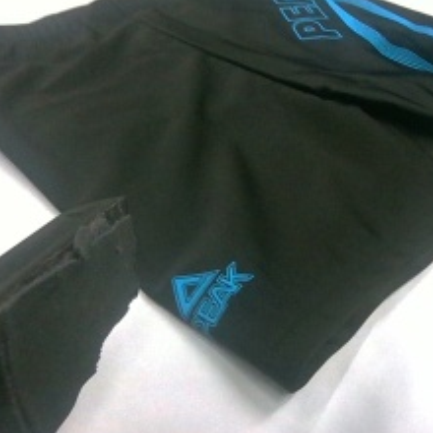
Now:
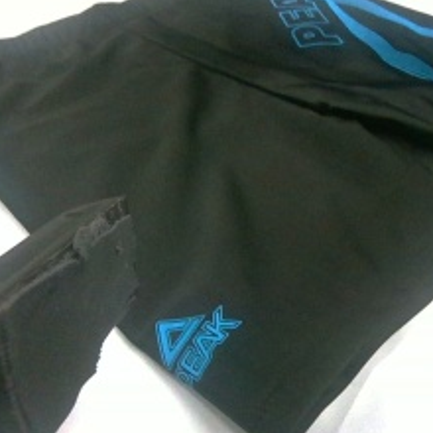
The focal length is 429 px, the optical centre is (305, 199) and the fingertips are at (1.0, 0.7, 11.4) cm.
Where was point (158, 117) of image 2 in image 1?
[168, 98]
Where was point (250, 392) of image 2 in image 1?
[263, 335]
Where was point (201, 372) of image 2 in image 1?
[217, 319]
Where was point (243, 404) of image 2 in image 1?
[256, 345]
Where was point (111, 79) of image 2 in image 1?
[122, 64]
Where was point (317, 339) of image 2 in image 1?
[324, 293]
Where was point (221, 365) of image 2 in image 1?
[236, 312]
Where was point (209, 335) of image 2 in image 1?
[224, 287]
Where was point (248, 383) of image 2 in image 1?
[261, 328]
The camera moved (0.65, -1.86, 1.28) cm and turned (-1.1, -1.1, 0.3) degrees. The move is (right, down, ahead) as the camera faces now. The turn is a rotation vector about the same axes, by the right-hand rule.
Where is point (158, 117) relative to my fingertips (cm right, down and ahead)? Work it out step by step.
Match in image 1: (168, 98)
Lens distortion: small
With the camera's turn undone = (168, 98) rotated by (1.1, 1.1, -0.3) degrees = (176, 91)
Shift in y = 91 − 117 = -26 px
Pixels from centre = 91 − 199 = -108 px
Depth = (focal length × move down − pixels from centre × move ahead) ÷ shift = (429 × (-1.86) − (-108) × 1.28) ÷ (-26) = (-797.94 − (-138.24)) ÷ (-26) = -659.7 ÷ (-26) = 25.4 cm
Right of the camera = (x − centre x) × depth ÷ focal length = (158 − 305) × 25.4 ÷ 429 = -8.7 cm
Down from the camera = (y − centre y) × depth ÷ focal length = (117 − 199) × 25.4 ÷ 429 = -4.9 cm
Offset = (right, down, depth) − fingertips = (-8.7, -4.9, 25.4) − (1.0, 0.7, 11.4) = (-9.7, -5.6, 14.0) cm
Between the fingers? no
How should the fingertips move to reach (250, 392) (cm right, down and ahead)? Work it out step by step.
Match in image 1: (263, 335)
Lens distortion: small
With the camera's turn undone = (263, 335) rotated by (1.1, 1.1, -0.3) degrees = (272, 326)
Shift in y = 326 − 392 = -66 px
Pixels from centre = 326 − 199 = 127 px
Depth = (focal length × move down − pixels from centre × move ahead) ÷ shift = (429 × (-1.86) − 127 × 1.28) ÷ (-66) = (-797.94 − 162.56) ÷ (-66) = -960.5 ÷ (-66) = 14.6 cm
Right of the camera = (x − centre x) × depth ÷ focal length = (250 − 305) × 14.6 ÷ 429 = -1.9 cm
Down from the camera = (y − centre y) × depth ÷ focal length = (392 − 199) × 14.6 ÷ 429 = 6.6 cm
Offset = (right, down, depth) − fingertips = (-1.9, 6.6, 14.6) − (1.0, 0.7, 11.4) = (-2.9, 5.9, 3.2) cm
Between the fingers? no
